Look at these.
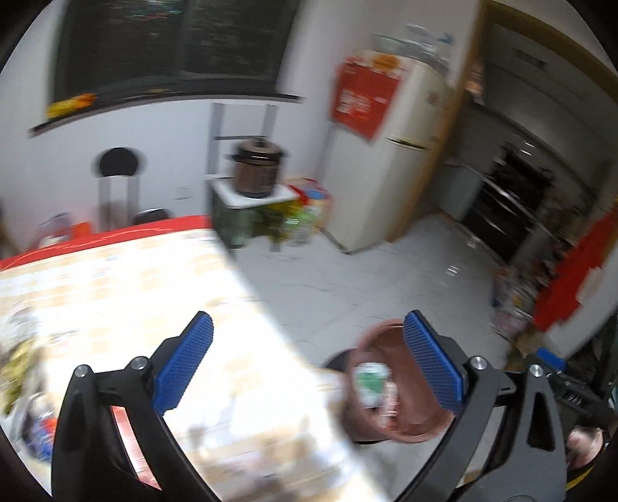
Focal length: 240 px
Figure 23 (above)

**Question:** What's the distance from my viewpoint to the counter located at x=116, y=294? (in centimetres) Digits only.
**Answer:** 29.3

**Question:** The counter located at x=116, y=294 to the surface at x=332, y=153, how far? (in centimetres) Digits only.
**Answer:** 152.7

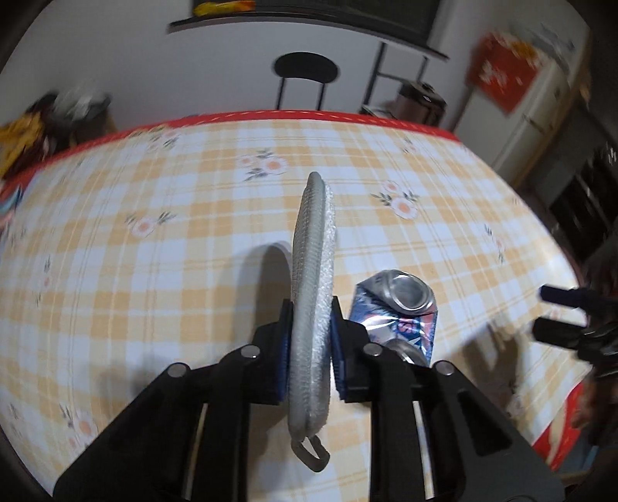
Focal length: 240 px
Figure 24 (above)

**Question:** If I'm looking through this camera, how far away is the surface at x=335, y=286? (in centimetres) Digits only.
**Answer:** 21.2

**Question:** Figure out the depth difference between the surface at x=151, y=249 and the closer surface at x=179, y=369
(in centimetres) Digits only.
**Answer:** 13.9

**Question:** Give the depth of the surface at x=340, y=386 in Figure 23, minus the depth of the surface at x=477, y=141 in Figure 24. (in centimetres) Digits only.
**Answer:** -92.5

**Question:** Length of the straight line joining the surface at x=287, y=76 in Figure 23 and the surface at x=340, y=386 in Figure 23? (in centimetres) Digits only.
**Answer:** 155.7

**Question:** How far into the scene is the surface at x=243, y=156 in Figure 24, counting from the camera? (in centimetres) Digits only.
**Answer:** 29.6

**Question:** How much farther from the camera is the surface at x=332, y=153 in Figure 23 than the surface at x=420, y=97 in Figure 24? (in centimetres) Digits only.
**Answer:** 64.6

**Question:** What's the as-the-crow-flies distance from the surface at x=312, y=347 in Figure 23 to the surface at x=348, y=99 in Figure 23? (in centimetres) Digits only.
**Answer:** 146.1

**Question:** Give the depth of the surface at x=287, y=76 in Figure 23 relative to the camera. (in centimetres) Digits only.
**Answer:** 119.5

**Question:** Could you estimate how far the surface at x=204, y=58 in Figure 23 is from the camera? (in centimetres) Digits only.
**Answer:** 89.7

